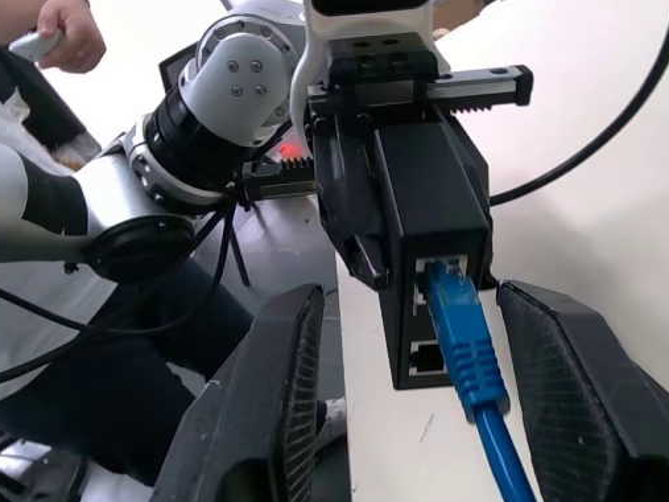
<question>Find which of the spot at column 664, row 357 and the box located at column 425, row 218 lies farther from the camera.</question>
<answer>The spot at column 664, row 357.</answer>
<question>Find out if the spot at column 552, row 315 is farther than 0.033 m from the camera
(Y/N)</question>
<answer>Y.</answer>
